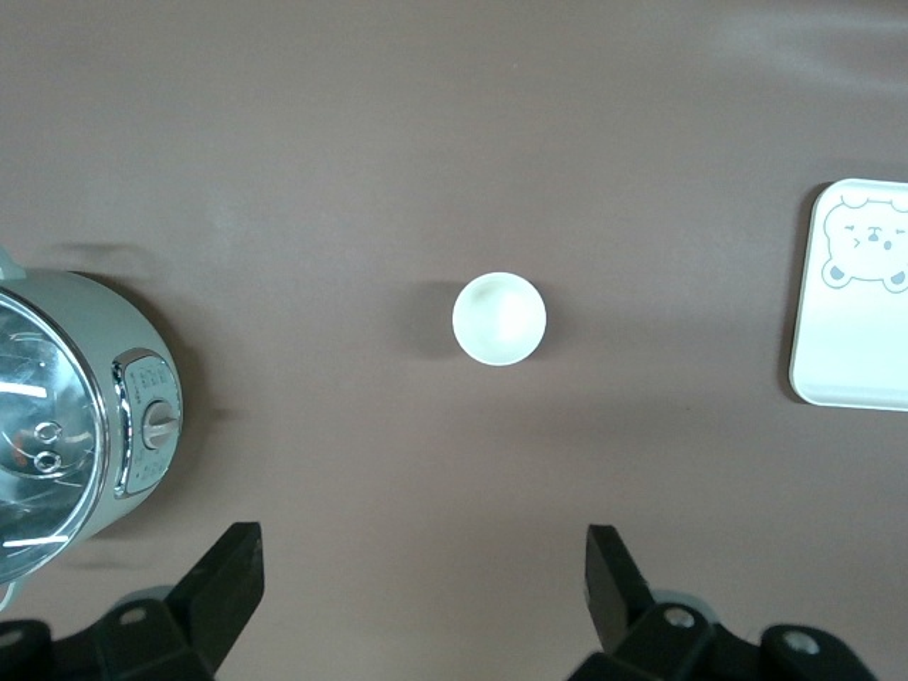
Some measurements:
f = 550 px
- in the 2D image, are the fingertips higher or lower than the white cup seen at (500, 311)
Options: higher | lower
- lower
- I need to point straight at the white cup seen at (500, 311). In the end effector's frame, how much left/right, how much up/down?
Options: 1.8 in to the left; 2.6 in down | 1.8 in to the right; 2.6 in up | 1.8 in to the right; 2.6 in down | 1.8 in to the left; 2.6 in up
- 1.8 in to the right; 2.6 in up
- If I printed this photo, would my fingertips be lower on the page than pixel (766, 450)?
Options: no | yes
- yes
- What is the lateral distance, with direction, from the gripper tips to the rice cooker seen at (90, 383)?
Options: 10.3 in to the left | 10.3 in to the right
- 10.3 in to the left
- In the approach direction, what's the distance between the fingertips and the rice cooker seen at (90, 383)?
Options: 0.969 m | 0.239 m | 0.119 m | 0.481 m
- 0.239 m
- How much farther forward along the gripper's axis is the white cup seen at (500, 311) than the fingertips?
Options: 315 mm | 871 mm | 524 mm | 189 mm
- 315 mm
